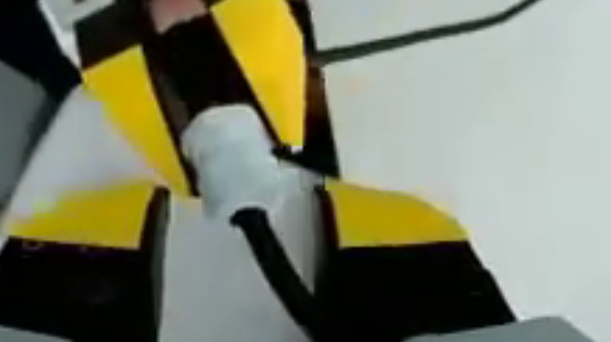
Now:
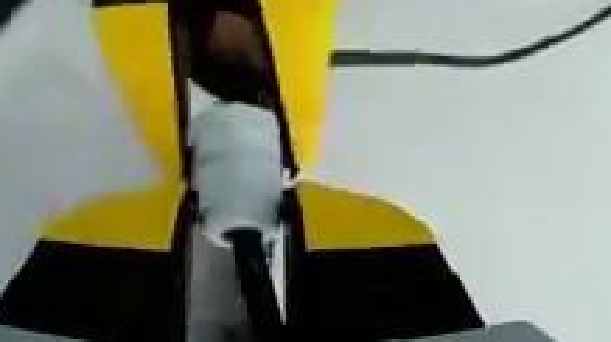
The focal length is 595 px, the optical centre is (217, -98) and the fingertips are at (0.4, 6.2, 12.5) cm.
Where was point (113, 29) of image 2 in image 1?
[104, 86]
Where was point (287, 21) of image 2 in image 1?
[242, 25]
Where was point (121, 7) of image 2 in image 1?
[104, 63]
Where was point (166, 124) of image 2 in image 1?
[166, 149]
